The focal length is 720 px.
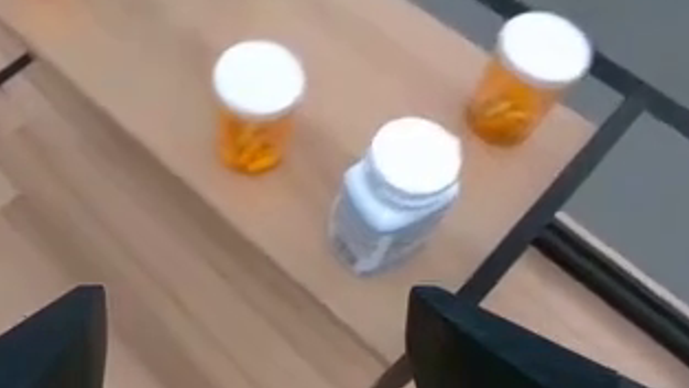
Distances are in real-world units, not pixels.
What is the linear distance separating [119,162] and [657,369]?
41.8 centimetres

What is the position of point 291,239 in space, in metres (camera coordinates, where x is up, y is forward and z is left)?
(-0.024, 0.388, 0.030)

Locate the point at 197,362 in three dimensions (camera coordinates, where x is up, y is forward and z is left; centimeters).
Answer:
(-11.8, 49.3, 10.4)

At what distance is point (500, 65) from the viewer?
39.2 centimetres

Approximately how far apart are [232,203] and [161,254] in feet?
0.52

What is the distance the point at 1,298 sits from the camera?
48.7cm

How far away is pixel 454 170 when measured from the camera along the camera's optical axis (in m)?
0.33

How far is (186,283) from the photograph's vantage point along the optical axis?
1.702 ft

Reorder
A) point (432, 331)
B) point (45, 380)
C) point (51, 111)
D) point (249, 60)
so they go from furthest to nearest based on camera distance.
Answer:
point (51, 111)
point (249, 60)
point (432, 331)
point (45, 380)

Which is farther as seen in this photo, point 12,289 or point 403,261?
point 12,289

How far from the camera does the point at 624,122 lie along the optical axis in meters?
0.42

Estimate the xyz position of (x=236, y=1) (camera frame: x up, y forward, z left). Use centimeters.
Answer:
(12.5, 46.0, 7.1)

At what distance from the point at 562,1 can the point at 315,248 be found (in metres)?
1.68

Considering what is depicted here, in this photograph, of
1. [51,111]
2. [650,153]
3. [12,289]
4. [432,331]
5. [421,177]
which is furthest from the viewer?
[650,153]

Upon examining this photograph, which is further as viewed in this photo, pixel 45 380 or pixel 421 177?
pixel 421 177

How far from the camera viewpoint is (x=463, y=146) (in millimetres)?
434

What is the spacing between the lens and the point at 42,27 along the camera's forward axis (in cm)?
42.7

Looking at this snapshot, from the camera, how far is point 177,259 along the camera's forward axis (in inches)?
20.70

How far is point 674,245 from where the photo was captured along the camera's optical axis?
63.59 inches

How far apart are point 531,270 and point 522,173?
157 millimetres

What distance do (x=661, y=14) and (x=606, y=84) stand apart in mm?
279

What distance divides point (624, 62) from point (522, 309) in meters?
1.43

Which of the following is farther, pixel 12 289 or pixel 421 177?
pixel 12 289
